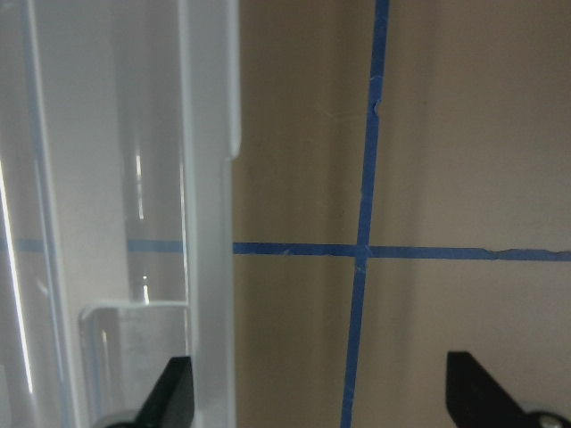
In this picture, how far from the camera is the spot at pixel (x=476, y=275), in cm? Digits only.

35.1

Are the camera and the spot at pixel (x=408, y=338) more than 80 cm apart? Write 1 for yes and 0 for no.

0

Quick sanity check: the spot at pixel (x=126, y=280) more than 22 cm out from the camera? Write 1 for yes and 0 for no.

1

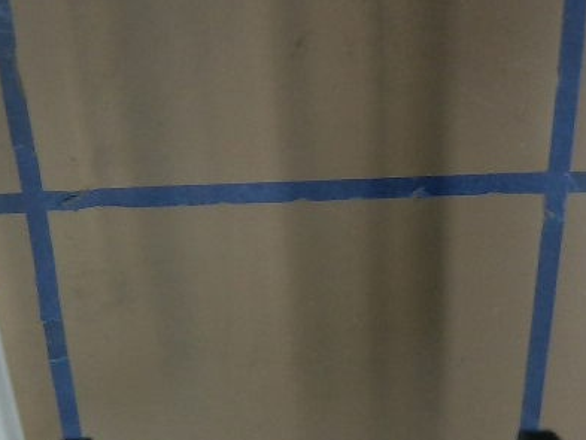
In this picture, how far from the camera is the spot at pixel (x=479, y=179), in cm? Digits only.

31.7

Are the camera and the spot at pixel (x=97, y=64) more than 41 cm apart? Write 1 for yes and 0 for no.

0

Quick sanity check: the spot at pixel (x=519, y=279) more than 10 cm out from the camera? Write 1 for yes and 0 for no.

1

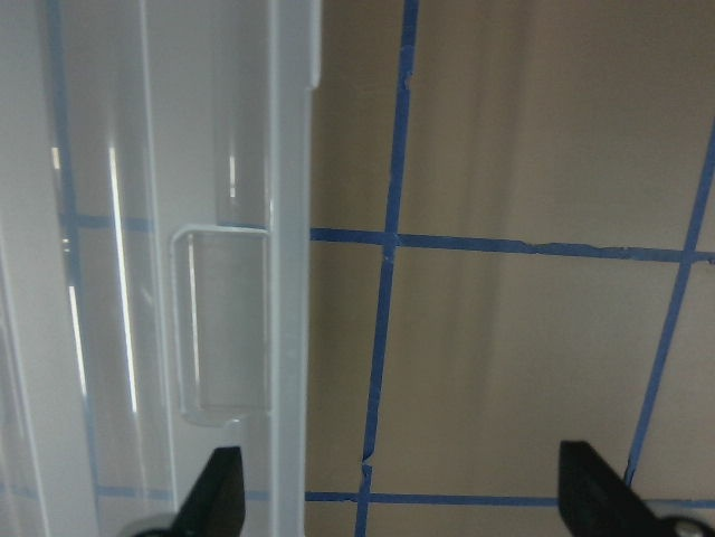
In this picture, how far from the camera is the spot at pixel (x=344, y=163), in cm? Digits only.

38.0

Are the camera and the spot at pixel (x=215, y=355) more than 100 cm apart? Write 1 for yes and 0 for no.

0

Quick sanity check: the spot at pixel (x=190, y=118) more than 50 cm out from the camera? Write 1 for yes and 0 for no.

0

